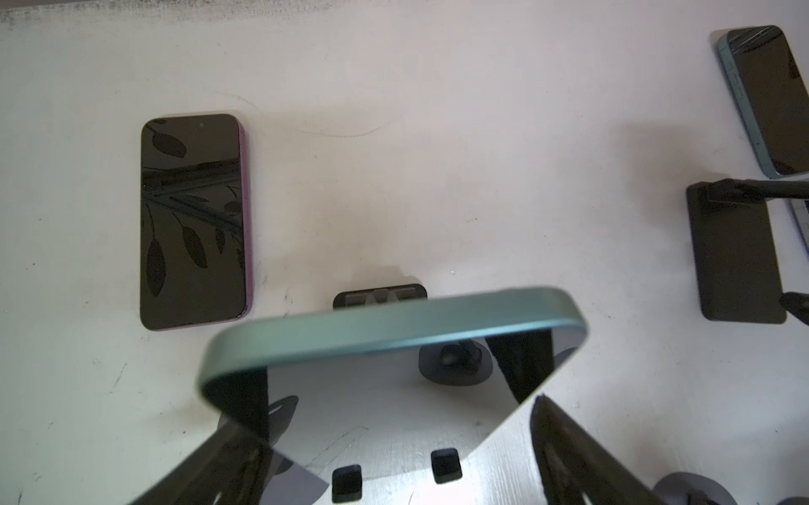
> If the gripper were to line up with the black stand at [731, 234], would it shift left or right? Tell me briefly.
Right.
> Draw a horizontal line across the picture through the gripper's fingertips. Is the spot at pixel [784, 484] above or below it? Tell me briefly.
The spot at pixel [784, 484] appears below the gripper's fingertips in the picture.
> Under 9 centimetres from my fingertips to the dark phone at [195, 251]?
no
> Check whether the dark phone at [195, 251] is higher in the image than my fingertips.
Yes.
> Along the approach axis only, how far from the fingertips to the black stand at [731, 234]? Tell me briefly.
16.3 centimetres forward.
